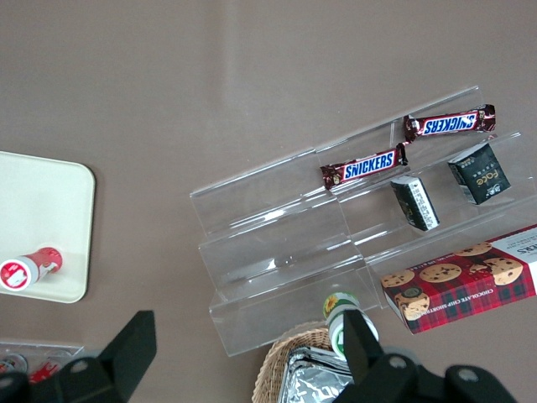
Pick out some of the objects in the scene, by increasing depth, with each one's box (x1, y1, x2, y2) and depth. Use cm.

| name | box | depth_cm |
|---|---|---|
| small black box | [391, 175, 440, 231] | 46.6 |
| small black box | [448, 143, 510, 205] | 47.0 |
| Snickers candy bar | [321, 143, 408, 190] | 51.4 |
| silver foil package | [278, 347, 352, 403] | 52.7 |
| Snickers candy bar | [404, 104, 496, 143] | 53.0 |
| clear plastic container | [200, 195, 360, 301] | 53.8 |
| clear plastic container | [317, 86, 490, 195] | 55.9 |
| wicker basket | [252, 327, 331, 403] | 56.8 |
| clear plastic organizer | [190, 86, 537, 355] | 57.1 |
| clear plastic container | [190, 149, 324, 240] | 57.3 |
| clear plastic container | [338, 133, 537, 262] | 58.1 |

